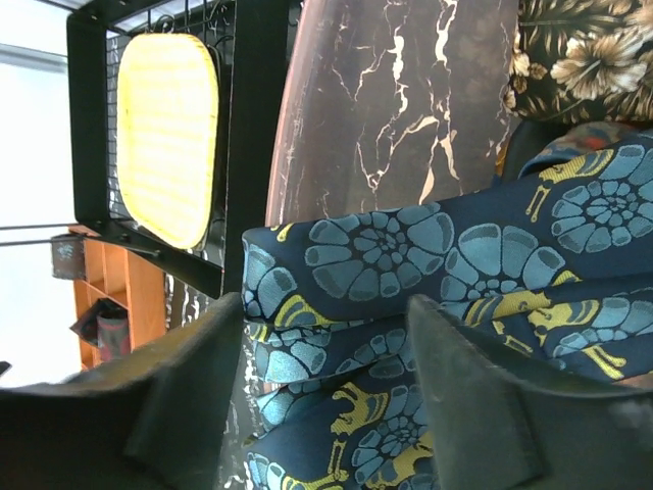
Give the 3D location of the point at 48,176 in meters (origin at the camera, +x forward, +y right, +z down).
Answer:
(0.755, -0.539, -0.140)

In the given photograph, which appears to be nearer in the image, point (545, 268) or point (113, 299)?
point (545, 268)

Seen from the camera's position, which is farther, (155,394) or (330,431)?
(330,431)

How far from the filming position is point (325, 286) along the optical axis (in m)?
0.141

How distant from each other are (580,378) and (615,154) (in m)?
0.095

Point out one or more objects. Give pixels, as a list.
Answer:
- brown floral tie (582, 56)

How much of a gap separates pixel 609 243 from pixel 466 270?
48 millimetres

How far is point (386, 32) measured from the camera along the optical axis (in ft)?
0.936

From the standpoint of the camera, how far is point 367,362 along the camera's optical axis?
0.149 metres

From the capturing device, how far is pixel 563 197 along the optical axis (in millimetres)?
141

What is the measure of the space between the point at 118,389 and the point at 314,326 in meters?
0.084

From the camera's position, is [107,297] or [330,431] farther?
[107,297]

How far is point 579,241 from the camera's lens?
0.141 m

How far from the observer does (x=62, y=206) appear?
0.784 metres

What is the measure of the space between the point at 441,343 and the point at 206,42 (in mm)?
415

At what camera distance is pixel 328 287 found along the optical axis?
0.461 feet

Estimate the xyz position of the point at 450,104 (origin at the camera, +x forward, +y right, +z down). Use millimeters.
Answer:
(260, 78, -94)

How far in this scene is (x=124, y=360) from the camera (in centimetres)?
8.6
